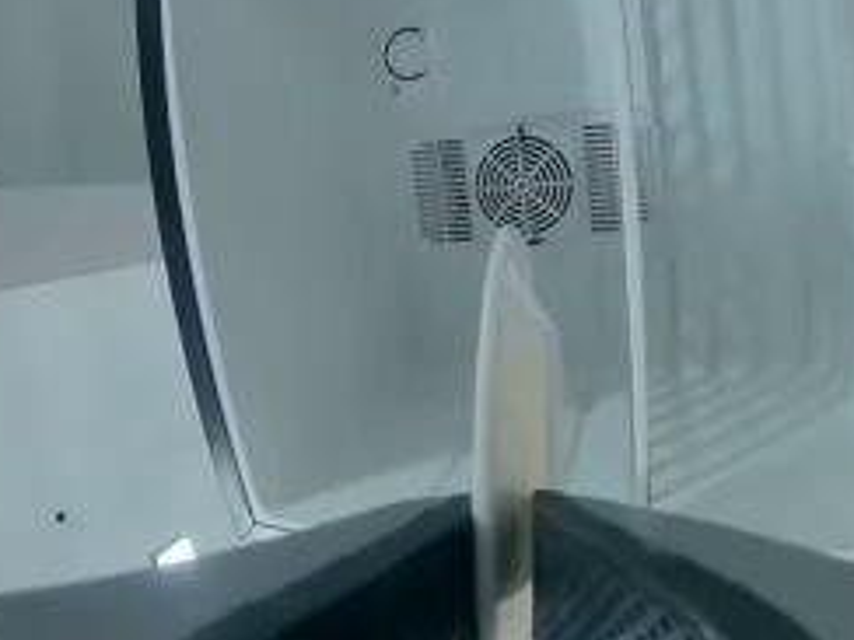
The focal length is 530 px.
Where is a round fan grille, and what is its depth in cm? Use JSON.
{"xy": [516, 187], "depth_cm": 42.1}
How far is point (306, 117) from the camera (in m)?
0.357
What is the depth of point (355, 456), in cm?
34.5
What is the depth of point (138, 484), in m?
2.330
